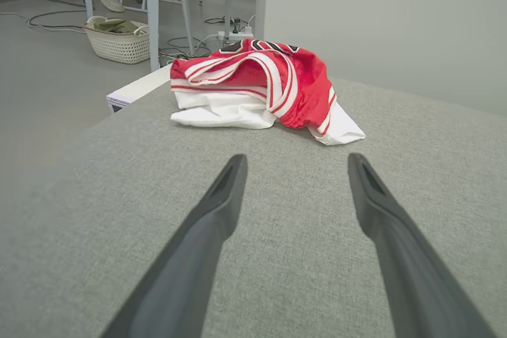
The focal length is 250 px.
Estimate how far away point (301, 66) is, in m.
0.34
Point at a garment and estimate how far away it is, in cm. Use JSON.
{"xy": [259, 83], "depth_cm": 29.9}
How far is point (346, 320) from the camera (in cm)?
16.4
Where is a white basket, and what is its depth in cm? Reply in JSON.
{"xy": [123, 48], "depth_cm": 114.6}
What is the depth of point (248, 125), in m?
0.30
